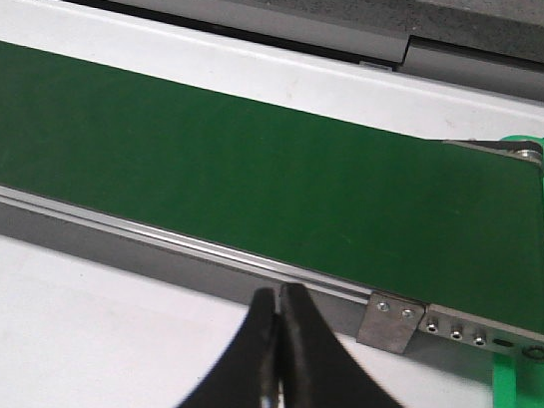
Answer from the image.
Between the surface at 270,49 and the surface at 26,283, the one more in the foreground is the surface at 26,283.
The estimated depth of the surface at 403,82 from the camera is 54.4 cm.
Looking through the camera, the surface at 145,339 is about 34.5 cm away.
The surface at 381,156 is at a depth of 37.2 cm.
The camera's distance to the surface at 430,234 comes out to 32.9 cm.
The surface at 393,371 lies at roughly 34.0 cm from the camera.
